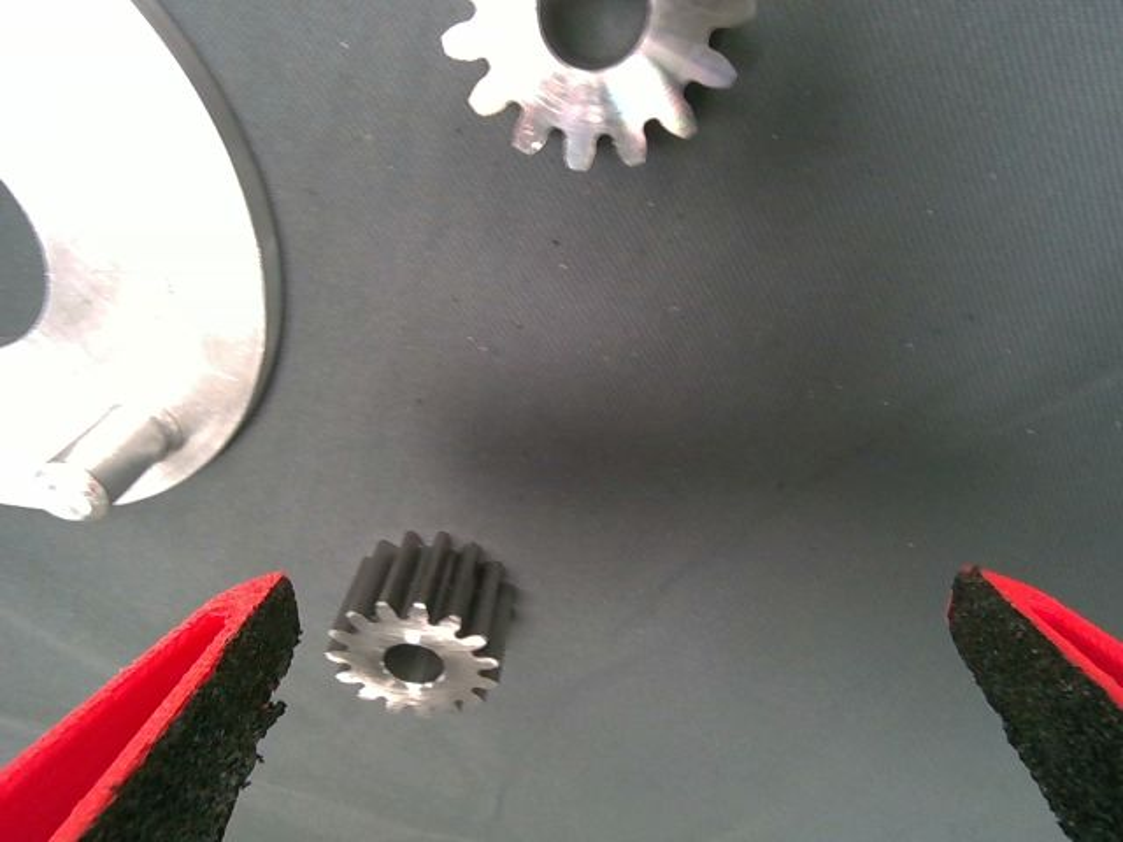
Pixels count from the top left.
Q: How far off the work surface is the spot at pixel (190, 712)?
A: 8.7 cm.
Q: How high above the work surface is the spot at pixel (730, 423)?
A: 0.0 cm.
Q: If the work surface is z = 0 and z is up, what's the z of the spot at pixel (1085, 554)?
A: 0.0 cm.
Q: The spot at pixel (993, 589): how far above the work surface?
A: 6.1 cm.
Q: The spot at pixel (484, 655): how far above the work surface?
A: 2.3 cm.
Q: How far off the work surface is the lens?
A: 12.8 cm.
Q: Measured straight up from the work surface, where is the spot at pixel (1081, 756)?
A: 8.2 cm.
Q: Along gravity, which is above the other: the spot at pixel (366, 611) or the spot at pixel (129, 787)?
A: The spot at pixel (129, 787).
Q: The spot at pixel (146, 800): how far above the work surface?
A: 9.6 cm.
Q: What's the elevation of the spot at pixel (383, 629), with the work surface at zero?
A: 2.4 cm.
